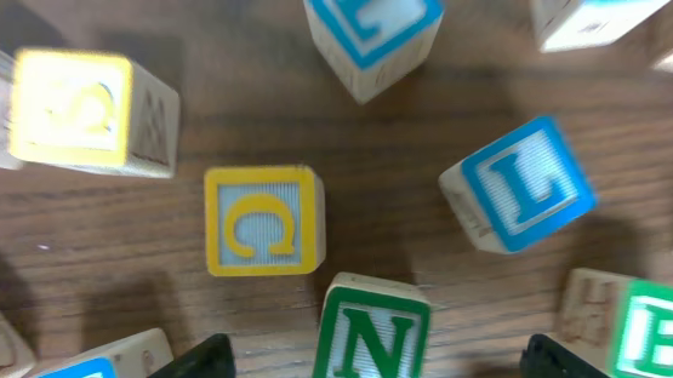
Operator: If the image were mirrored left-to-right, which side would the green cube at (376,319) be on relative to the yellowish cube at (96,108), right or left?
Robot: Left.
Operator: Suppose the green cube at (376,319) is to be moved into the yellowish cube at (96,108)'s column of the photo. Is the needed shift toward the right?
Robot: No.
